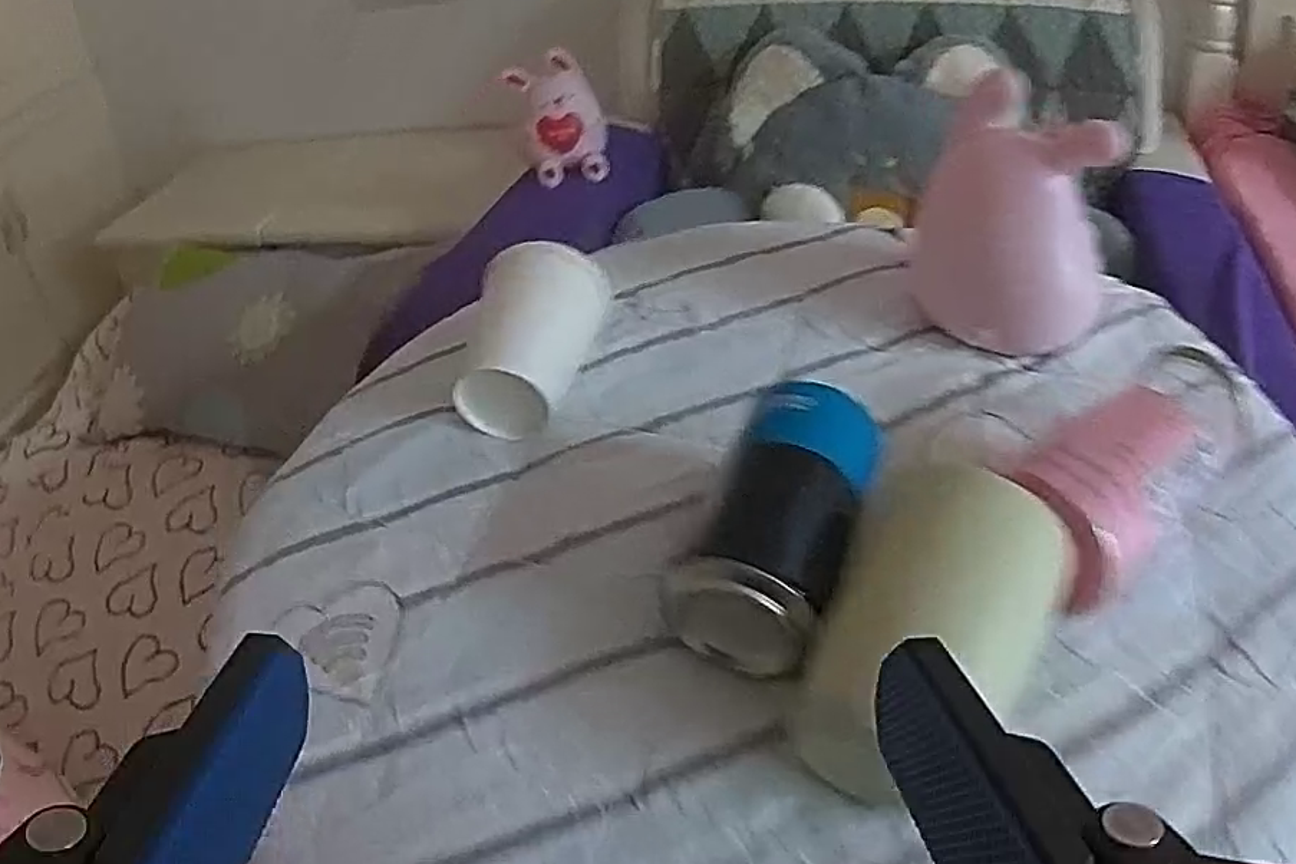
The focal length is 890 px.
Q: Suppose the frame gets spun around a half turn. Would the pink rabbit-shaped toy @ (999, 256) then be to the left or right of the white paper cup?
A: Left
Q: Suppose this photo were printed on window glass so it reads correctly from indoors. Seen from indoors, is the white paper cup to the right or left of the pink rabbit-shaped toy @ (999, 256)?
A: Left
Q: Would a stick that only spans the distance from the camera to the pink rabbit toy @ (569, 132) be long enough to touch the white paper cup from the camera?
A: Yes
